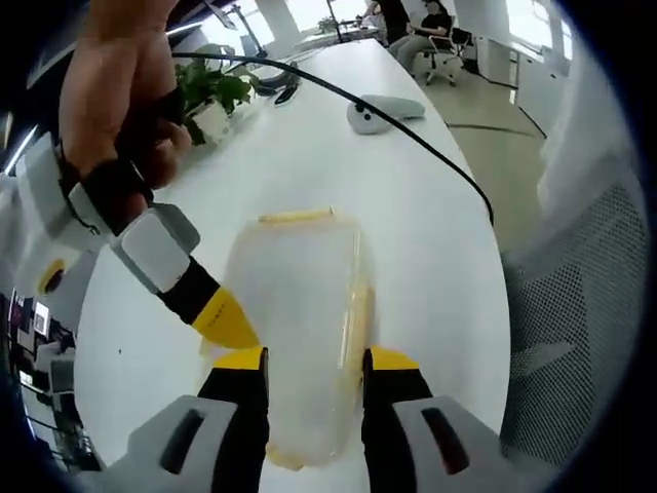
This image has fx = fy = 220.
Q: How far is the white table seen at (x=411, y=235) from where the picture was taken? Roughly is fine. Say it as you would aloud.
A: Twenty-two centimetres.
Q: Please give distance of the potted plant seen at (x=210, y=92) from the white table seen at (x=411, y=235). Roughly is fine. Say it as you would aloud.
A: Fifty-three centimetres.
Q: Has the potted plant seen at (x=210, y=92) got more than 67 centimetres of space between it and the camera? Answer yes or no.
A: No.
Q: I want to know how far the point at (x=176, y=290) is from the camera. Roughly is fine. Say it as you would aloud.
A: Eight centimetres.
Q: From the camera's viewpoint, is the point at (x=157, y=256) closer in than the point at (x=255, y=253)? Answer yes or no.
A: Yes.
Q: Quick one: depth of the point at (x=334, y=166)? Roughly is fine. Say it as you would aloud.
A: Thirty centimetres.
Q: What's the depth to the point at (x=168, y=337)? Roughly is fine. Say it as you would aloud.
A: Twenty-four centimetres.
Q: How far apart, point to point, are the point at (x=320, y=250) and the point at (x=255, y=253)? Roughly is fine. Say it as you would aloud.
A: Nine centimetres.
